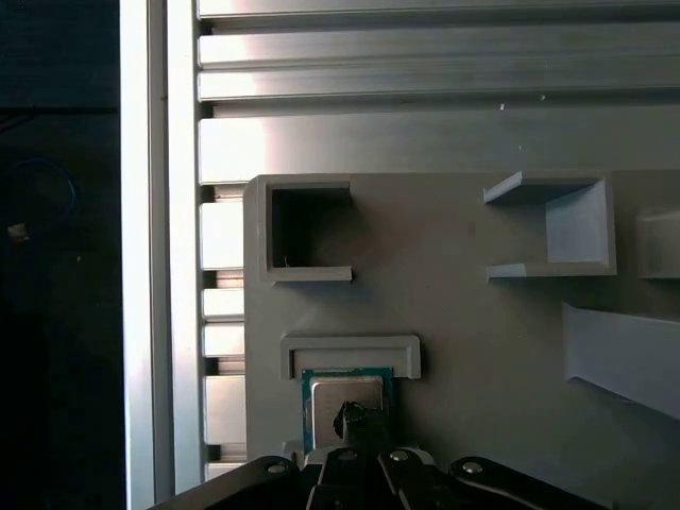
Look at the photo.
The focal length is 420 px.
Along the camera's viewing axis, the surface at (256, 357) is 18.6 centimetres out.
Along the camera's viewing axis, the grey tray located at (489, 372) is 18.5 centimetres out.
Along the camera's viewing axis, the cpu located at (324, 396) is 17.0 centimetres out.
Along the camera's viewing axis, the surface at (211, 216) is 19.5 centimetres out.
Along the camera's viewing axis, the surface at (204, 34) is 20.1 centimetres out.
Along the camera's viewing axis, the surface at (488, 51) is 19.7 centimetres out.
